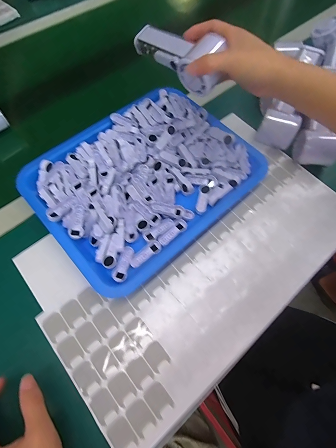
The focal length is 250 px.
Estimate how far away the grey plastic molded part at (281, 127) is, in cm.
43.3
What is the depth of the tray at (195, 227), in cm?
40.1
